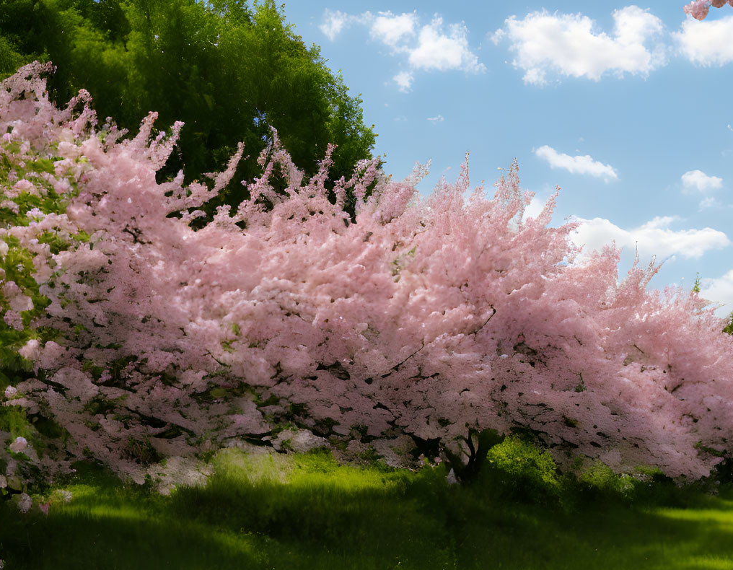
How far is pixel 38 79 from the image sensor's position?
51.7ft

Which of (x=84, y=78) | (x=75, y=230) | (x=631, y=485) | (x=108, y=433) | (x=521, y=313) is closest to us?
(x=75, y=230)

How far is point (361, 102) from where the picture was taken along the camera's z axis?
32000mm

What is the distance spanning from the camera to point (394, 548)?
13.6 meters

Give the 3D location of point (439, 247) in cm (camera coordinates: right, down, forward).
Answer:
(150, -78, 1637)

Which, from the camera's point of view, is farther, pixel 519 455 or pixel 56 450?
pixel 519 455

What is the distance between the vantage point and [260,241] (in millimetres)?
14608

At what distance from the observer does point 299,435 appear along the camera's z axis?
46.3ft

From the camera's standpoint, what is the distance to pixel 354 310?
46.9 ft

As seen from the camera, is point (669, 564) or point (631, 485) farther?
point (631, 485)

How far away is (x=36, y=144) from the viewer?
13.5m

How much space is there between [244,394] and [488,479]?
26.0 feet

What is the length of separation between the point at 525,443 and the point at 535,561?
4.45 metres

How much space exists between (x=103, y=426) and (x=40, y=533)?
1802mm

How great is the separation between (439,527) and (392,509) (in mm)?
1130

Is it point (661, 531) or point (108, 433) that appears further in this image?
point (661, 531)

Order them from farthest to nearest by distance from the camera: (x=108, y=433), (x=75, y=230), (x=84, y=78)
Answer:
1. (x=84, y=78)
2. (x=108, y=433)
3. (x=75, y=230)

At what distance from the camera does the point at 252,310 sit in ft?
43.4

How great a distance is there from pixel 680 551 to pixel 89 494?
1143 centimetres

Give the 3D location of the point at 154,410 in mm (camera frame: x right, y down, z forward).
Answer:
(-3406, 2024, 13113)

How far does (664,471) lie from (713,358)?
27.8 ft

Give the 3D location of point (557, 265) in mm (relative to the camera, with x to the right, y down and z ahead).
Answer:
(4203, -423, 17379)

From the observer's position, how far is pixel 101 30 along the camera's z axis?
32477 mm
